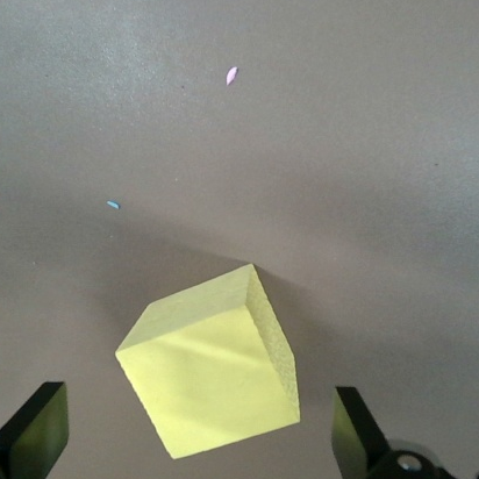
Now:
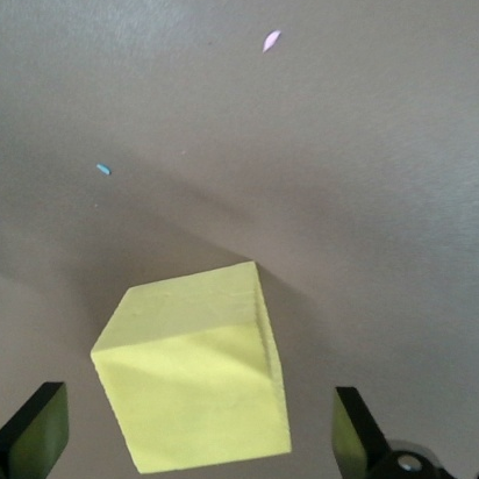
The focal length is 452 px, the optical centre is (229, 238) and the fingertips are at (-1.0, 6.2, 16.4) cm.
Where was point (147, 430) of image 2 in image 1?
[172, 417]
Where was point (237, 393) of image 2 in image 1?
[244, 373]
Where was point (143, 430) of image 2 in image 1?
[169, 417]
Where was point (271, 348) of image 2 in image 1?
[275, 335]
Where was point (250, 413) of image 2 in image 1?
[258, 389]
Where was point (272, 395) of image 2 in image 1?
[275, 371]
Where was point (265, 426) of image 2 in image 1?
[273, 399]
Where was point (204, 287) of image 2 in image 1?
[208, 290]
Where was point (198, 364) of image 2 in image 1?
[206, 351]
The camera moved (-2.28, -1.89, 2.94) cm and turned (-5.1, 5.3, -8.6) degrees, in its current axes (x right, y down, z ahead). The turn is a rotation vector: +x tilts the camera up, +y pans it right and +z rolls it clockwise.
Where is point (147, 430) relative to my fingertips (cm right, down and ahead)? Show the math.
In image 1: (172, 417)
Lens distortion: small
Corrected for the turn = (172, 417) rotated by (5.1, -5.3, 8.6) degrees = (108, 361)
Shift in y = 361 - 430 = -69 px
Pixels from centre = 361 - 238 = 123 px
Depth = (focal length · move down - pixels from centre · move ahead) / shift = (452 · (-1.89) - 123 · 2.94) / (-69) = (-854.28 - 361.62) / (-69) = -1215.9 / (-69) = 17.6 cm
Right of the camera = (x - centre x) · depth / focal length = (147 - 229) · 17.6 / 452 = -3.2 cm
Down from the camera = (y - centre y) · depth / focal length = (430 - 238) · 17.6 / 452 = 7.5 cm
From the fingertips = (right, down, depth) - fingertips = (-3.2, 7.5, 17.6) - (-1.0, 6.2, 16.4) = (-2.2, 1.3, 1.2) cm
Would the fingertips close on that exact spot? maybe
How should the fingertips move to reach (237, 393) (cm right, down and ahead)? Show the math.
In image 1: (244, 373)
Lens distortion: small
Corrected for the turn = (244, 373) rotated by (5.1, -5.3, 8.6) degrees = (185, 328)
Shift in y = 328 - 393 = -65 px
Pixels from centre = 328 - 238 = 90 px
Depth = (focal length · move down - pixels from centre · move ahead) / shift = (452 · (-1.89) - 90 · 2.94) / (-65) = (-854.28 - 264.6) / (-65) = -1118.88 / (-65) = 17.2 cm
Right of the camera = (x - centre x) · depth / focal length = (237 - 229) · 17.2 / 452 = 0.3 cm
Down from the camera = (y - centre y) · depth / focal length = (393 - 238) · 17.2 / 452 = 5.9 cm
From the fingertips = (right, down, depth) - fingertips = (0.3, 5.9, 17.2) - (-1.0, 6.2, 16.4) = (1.3, -0.3, 0.8) cm
Would the fingertips close on that exact spot? maybe
